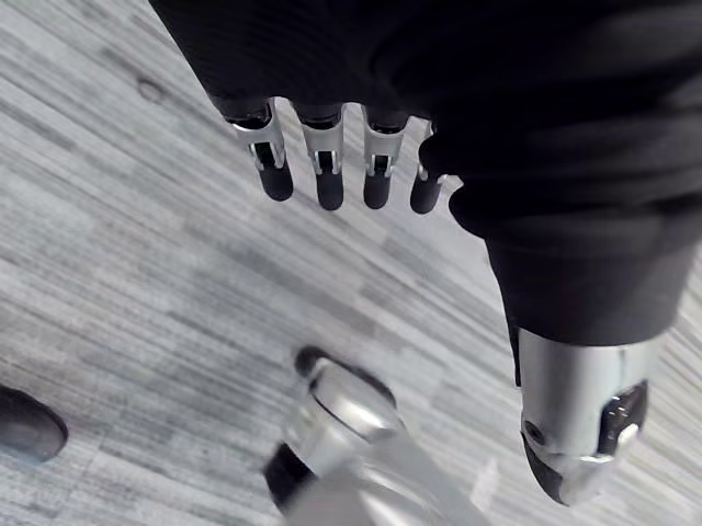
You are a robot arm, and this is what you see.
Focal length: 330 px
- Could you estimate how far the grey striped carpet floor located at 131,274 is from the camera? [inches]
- Looks like 19.7in.
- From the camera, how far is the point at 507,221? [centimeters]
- Roughly 6.5cm.
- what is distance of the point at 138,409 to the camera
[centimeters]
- Depth: 49.9cm.
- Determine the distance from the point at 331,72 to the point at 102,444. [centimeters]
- About 62.5cm, straight-line.
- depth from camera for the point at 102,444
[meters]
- Roughly 0.484m.
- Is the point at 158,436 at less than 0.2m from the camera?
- no
